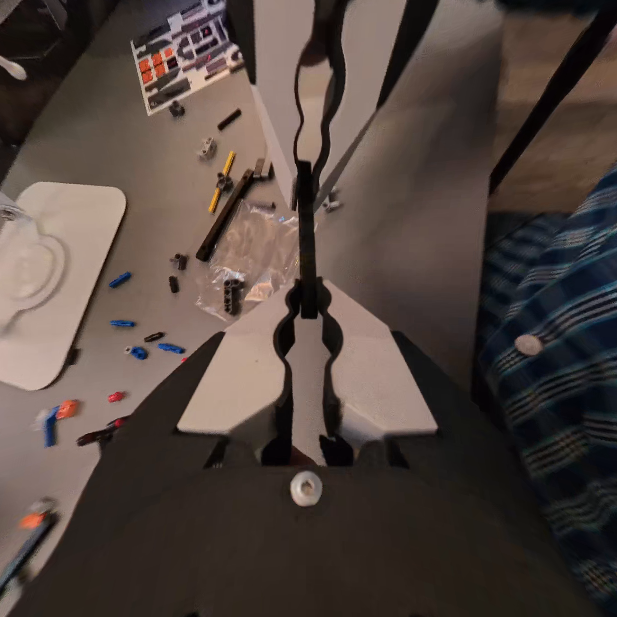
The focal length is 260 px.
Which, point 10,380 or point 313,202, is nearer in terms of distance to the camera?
point 313,202

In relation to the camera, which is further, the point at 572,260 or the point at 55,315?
the point at 55,315

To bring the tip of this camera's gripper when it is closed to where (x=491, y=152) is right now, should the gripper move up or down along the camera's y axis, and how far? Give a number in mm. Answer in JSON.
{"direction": "up", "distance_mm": 116}

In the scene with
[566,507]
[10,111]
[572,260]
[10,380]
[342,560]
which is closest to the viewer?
[342,560]

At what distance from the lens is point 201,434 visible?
62 millimetres

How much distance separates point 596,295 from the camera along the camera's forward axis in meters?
0.105

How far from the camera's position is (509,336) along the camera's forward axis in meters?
0.135

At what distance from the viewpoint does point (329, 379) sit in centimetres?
7.6

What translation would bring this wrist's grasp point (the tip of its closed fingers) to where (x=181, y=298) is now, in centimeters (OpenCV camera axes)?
(-12.1, 0.6, 9.4)

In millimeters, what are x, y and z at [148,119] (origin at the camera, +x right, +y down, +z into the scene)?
(-195, -230, 315)

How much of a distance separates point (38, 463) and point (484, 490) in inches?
13.77

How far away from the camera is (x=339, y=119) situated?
0.427ft

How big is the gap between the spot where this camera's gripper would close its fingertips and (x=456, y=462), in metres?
0.112

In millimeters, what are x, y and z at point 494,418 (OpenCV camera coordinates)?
(123, 73, 171)

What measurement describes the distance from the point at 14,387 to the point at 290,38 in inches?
14.90

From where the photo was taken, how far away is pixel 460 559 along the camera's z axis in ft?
0.134

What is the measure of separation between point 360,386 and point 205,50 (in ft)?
1.482

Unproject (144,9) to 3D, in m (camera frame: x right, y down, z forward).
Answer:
(-0.237, -0.431, 0.374)

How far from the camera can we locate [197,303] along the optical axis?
23.9 cm

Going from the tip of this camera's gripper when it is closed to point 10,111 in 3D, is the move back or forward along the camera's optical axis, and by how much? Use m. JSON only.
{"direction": "forward", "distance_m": 0.187}

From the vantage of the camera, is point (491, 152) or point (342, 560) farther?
point (491, 152)

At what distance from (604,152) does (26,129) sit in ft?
4.958

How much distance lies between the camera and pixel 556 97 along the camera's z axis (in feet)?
1.291

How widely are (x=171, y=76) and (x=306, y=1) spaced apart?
325 mm

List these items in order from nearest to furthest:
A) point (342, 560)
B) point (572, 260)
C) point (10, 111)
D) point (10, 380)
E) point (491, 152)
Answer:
point (342, 560) → point (572, 260) → point (491, 152) → point (10, 380) → point (10, 111)

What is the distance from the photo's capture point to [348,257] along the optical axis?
0.221 metres

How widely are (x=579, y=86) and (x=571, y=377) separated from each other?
1487mm
